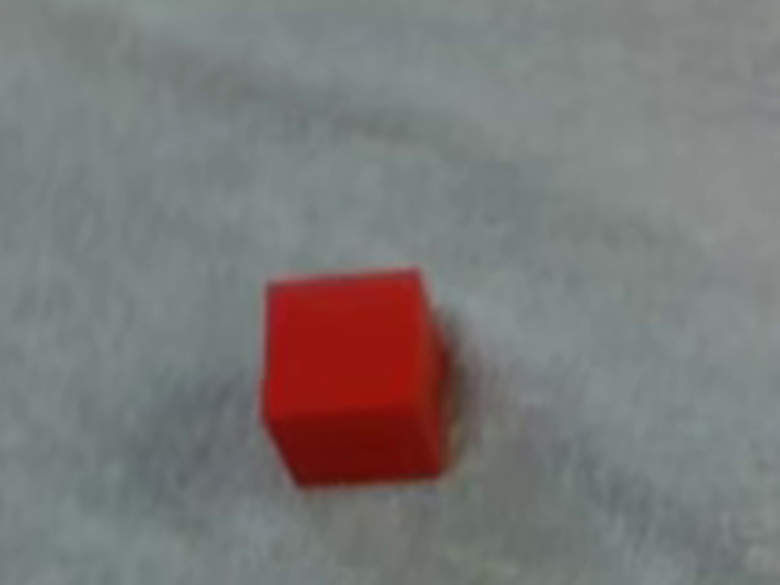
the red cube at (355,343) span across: 5 cm
